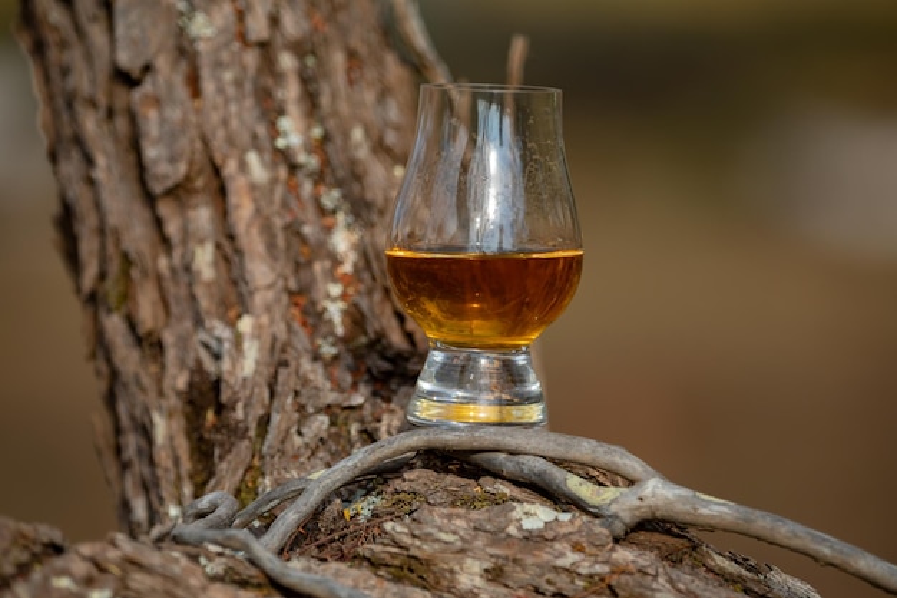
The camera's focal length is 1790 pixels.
### Which would need a longer box to fit in, the whisky glass located at [483, 250] or the glass rim located at [490, 88]? Tell me briefly.
In real life, the whisky glass.

### Measured side to side, is the whisky glass located at [483, 250] larger than 200 mm? Yes or no?
no

### Depth reading at the amber liquid located at [485, 294]? Tell me briefly.
Around 599 mm.

### Longest side of the amber liquid located at [485, 294] — how long? Answer in a sentence.
It's about 60 mm long.

### Length of the glass foot located at [477, 389] (longest side)? Tell me briefly.
Best guess, 43 mm.

